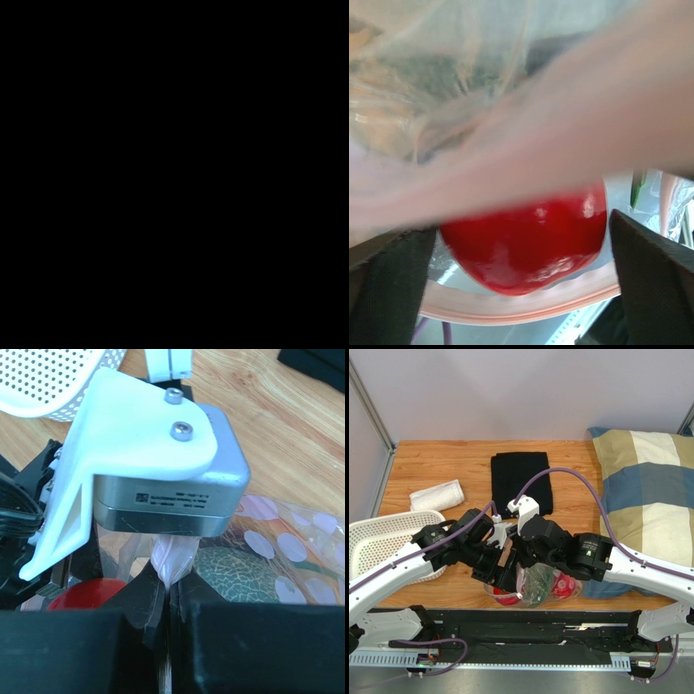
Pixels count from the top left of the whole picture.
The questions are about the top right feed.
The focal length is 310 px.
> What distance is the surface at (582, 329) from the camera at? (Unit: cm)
67 cm or so.
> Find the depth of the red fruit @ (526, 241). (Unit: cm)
About 12 cm.
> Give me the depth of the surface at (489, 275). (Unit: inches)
Somewhere near 5 in.
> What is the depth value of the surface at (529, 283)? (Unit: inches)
Roughly 5 in.
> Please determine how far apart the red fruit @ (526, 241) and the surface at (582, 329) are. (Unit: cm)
The distance is about 65 cm.
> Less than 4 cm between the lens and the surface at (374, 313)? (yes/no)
No.
